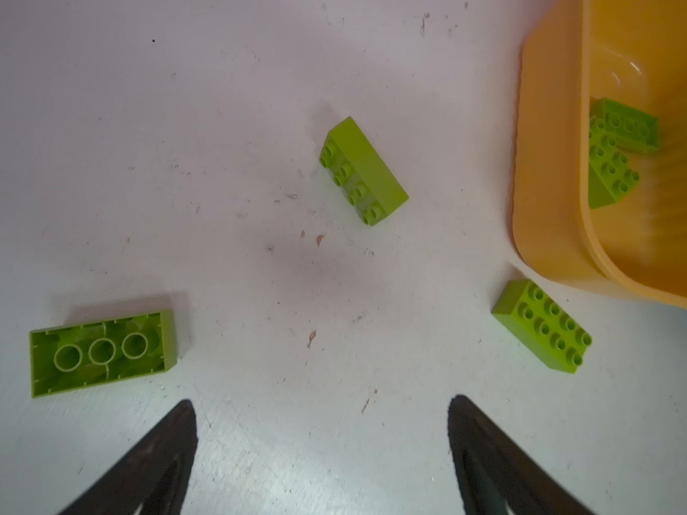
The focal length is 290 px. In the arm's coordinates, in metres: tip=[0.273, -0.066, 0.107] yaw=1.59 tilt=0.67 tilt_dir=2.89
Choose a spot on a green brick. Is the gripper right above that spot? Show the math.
Green brick: at (97, 353)
Where the gripper would land: (284, 363)
Offset right in the image: about -0.103 m
Offset up in the image: about 0.011 m
Image right, in the arm's axes = (cos(yaw), sin(yaw)) = (cos(1.59), sin(1.59)) = (-0.019, 1.000)
Image up, in the arm's axes = (-sin(yaw), cos(yaw)) = (-1.000, -0.019)
Move = offset right * image right + offset up * image up = -0.103 * (-0.019, 1.000) + 0.011 * (-1.000, -0.019) = (-0.009, -0.103) m
Goal = tip + move = (0.273, -0.066) + (-0.009, -0.103) = (0.264, -0.169) m
Distance to move = sqrt((-0.009)^2 + (-0.103)^2) = 0.103 m
Lined up (within 0.02 m)? 0.103 >= 0.02, so no
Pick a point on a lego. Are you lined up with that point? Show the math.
Lego: at (526, 310)
Where the gripper would land: (284, 363)
Offset right in the image: about 0.170 m
Offset up in the image: about 0.031 m
Image right, in the arm's axes = (cos(yaw), sin(yaw)) = (cos(1.59), sin(1.59)) = (-0.019, 1.000)
Image up, in the arm's axes = (-sin(yaw), cos(yaw)) = (-1.000, -0.019)
Move = offset right * image right + offset up * image up = 0.170 * (-0.019, 1.000) + 0.031 * (-1.000, -0.019) = (-0.034, 0.169) m
Goal = tip + move = (0.273, -0.066) + (-0.034, 0.169) = (0.239, 0.103) m
Distance to move = sqrt((-0.034)^2 + 0.169^2) = 0.172 m
Lined up (within 0.02 m)? 0.172 >= 0.02, so no
